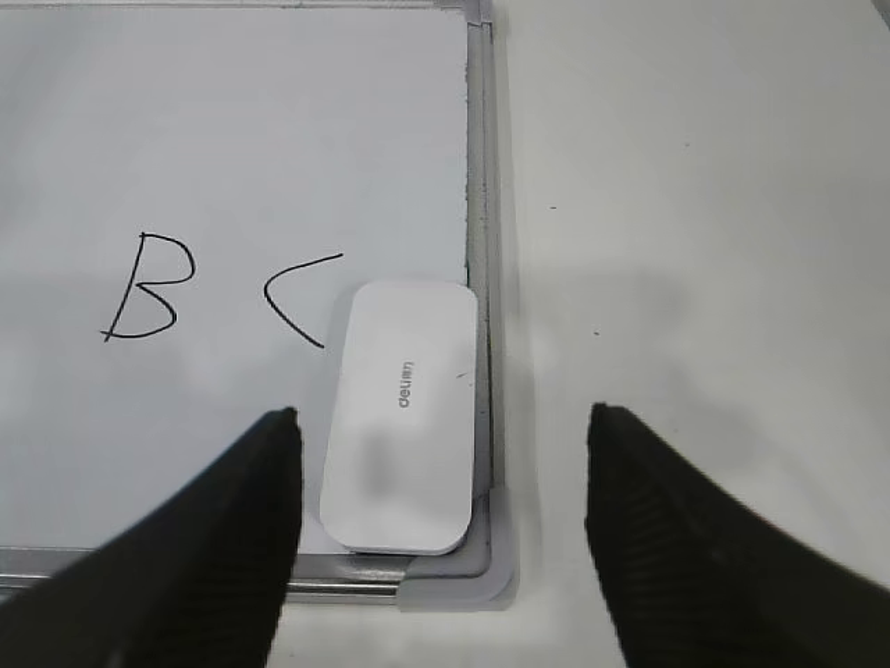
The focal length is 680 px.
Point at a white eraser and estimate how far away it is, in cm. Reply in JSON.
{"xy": [405, 415], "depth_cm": 29.4}
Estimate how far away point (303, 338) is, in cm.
35.5
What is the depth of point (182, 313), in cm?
36.5
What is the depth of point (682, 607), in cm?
8.3
